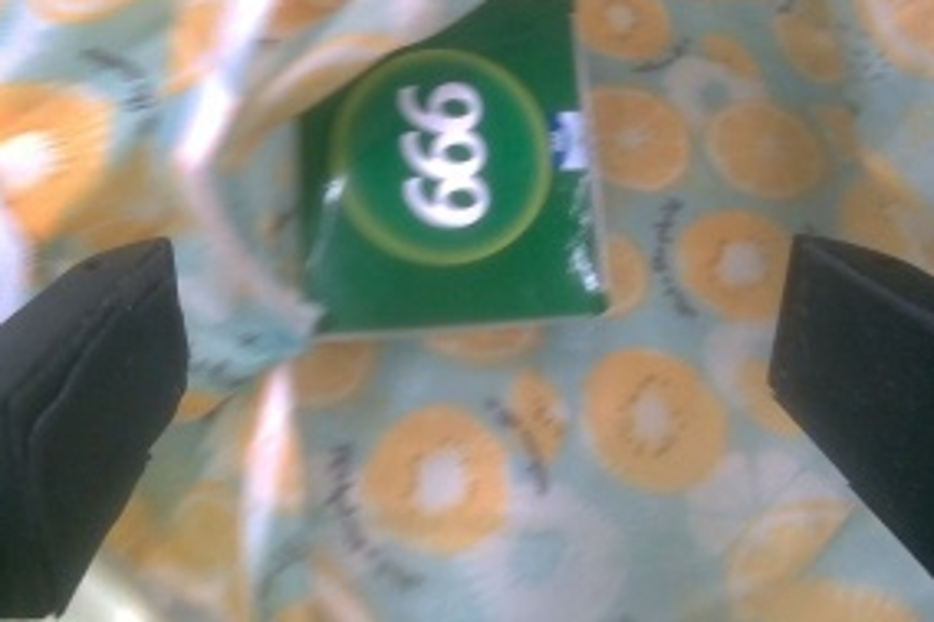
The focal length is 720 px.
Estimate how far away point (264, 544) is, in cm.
16.1
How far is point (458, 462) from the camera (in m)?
0.221
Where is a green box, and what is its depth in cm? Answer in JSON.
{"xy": [448, 199], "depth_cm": 17.3}
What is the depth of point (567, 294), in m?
0.173
